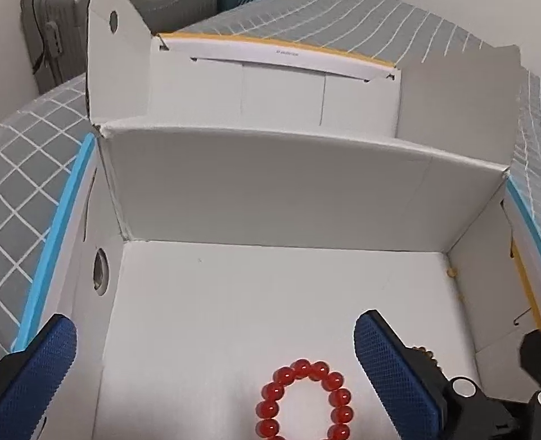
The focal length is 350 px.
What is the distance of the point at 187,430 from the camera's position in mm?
199

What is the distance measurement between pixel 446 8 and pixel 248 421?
4.168 feet

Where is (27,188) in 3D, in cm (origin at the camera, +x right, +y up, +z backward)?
(-25.0, 3.5, -29.4)

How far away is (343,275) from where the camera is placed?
0.302 metres

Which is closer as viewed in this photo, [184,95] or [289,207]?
[289,207]

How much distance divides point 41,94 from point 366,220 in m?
0.807

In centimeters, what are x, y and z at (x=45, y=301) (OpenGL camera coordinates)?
(-9.8, -3.7, -12.7)

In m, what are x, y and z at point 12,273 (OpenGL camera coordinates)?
(-0.225, -0.048, -0.241)

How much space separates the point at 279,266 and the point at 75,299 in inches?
6.79

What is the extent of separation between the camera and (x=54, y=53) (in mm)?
550

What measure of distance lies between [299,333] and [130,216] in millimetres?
163

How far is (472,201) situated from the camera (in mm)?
279

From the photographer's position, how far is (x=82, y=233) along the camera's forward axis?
0.175m

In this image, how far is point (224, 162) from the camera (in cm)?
23.0

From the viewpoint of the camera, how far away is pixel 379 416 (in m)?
0.225

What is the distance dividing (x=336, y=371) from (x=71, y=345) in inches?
8.03

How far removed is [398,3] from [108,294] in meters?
1.191

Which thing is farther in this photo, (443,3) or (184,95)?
(443,3)

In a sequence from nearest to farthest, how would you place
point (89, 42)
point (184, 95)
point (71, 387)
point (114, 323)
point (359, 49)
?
point (71, 387) → point (89, 42) → point (114, 323) → point (184, 95) → point (359, 49)

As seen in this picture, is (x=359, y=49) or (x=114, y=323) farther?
(x=359, y=49)

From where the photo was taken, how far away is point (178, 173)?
0.231m

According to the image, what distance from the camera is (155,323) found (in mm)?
243

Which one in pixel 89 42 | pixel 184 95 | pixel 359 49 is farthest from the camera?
pixel 359 49
